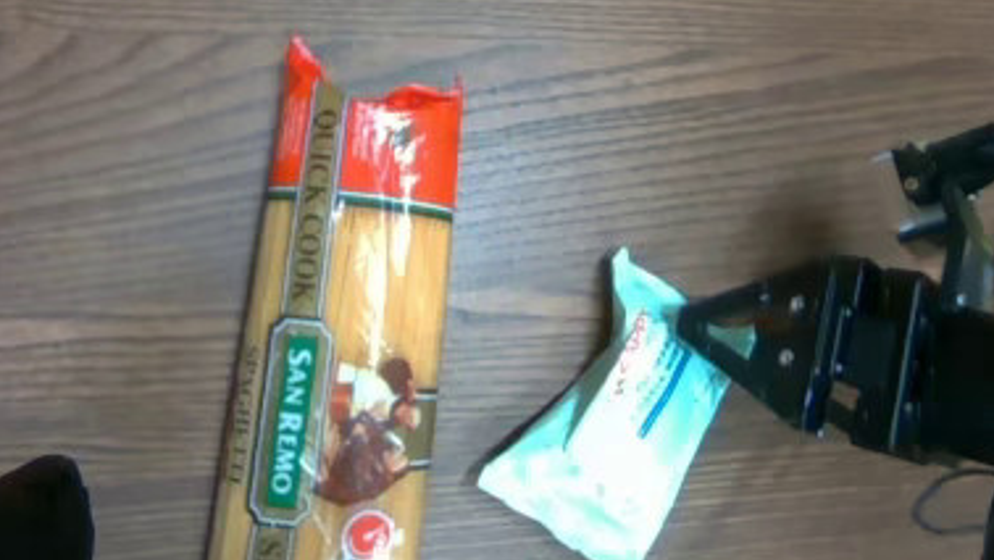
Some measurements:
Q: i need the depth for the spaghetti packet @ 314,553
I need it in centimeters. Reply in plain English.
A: The z-distance from the camera to the spaghetti packet @ 314,553 is 32.8 centimeters.
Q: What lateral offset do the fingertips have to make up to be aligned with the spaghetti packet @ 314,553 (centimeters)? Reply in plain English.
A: The horizontal offset in the image from the tool tip to the spaghetti packet @ 314,553 is 8.1 centimeters left.
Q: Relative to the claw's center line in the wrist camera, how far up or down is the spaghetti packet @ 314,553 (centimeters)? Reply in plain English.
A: In the gripper frame, the spaghetti packet @ 314,553's up/down displacement from the approach line is 19.3 centimeters down.
